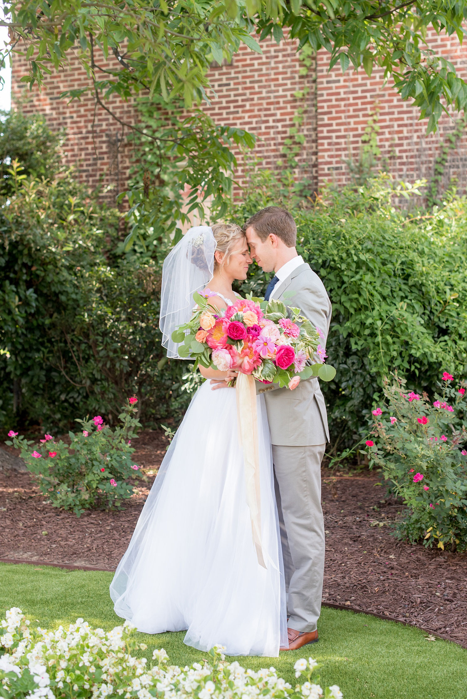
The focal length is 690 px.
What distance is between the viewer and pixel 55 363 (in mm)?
8372

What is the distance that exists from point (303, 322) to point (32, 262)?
5304 millimetres

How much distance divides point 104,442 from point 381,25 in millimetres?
3768

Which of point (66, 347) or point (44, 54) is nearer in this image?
point (44, 54)

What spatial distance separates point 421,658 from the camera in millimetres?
3089

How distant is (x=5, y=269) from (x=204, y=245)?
479 cm

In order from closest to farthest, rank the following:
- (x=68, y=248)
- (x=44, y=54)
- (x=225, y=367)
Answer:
(x=225, y=367)
(x=44, y=54)
(x=68, y=248)

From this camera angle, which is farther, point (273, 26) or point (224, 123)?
point (224, 123)

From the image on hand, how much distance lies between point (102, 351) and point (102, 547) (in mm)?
3660

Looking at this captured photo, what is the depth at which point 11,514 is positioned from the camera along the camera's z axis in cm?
541

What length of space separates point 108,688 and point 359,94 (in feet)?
26.8

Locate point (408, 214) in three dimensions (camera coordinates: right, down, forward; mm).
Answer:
(1904, -1470, 7465)

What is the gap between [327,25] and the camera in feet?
15.5

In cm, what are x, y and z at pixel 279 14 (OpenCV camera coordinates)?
(16, -119, 243)

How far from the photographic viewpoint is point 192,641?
3137 mm

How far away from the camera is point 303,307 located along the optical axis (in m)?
3.20

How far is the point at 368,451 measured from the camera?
593 centimetres

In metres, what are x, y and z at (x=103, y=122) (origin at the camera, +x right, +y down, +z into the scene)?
(-1.90, -3.31, 9.98)

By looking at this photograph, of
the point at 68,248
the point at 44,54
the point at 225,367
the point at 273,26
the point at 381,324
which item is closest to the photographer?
the point at 225,367

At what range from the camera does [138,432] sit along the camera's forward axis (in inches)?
333

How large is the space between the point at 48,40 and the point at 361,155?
607 cm

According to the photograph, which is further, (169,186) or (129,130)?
(129,130)

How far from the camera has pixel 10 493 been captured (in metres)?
5.91
